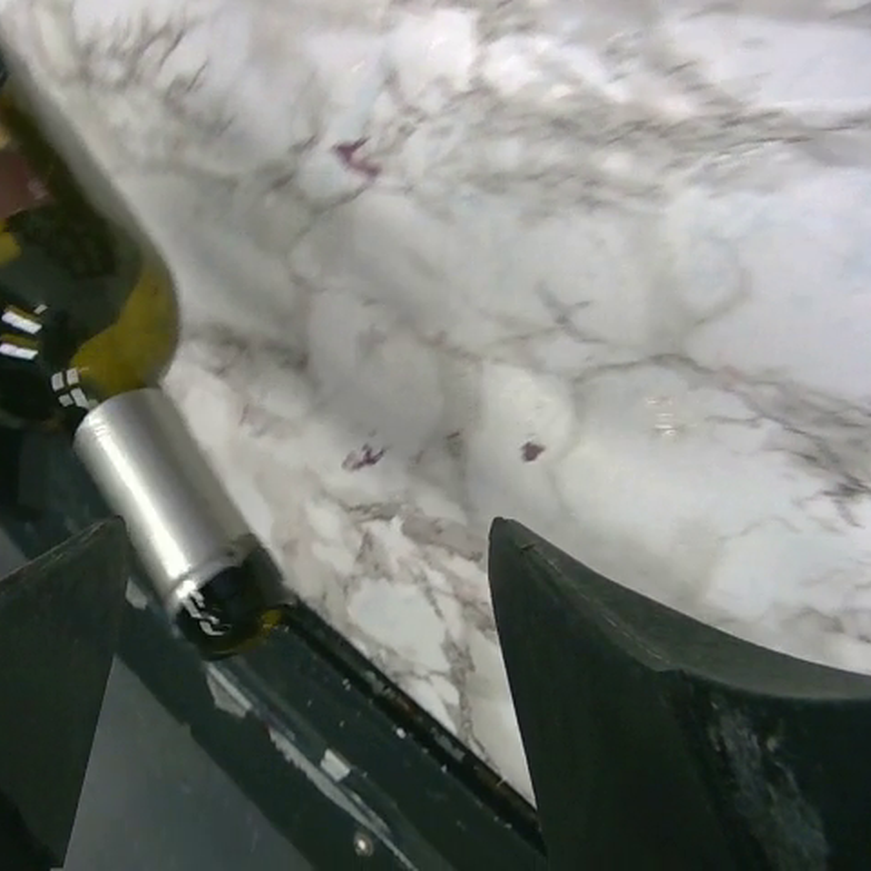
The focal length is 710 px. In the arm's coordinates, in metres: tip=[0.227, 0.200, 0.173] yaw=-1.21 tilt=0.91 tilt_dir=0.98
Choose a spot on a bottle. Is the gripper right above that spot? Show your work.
Bottle: pixel (44, 307)
Where the gripper would land: (567, 429)
Offset right in the picture ≈ -0.082 m
Offset up in the picture ≈ 0.048 m
Picture right, in the arm's axes = (cos(yaw), sin(yaw)) = (cos(-1.21), sin(-1.21)) = (0.353, -0.936)
Picture up, in the arm's axes = (-sin(yaw), cos(yaw)) = (0.936, 0.353)
Move = offset right × picture right + offset up × picture up = -0.082 × (0.353, -0.936) + 0.048 × (0.936, 0.353) = (0.016, 0.094) m
New position = tip + move = (0.227, 0.200) + (0.016, 0.094) = (0.243, 0.294) m
Distance to move = √(0.016² + 0.094²) = 0.095 m
Lined up (within 0.02 m)? 0.095 ≥ 0.02, so no
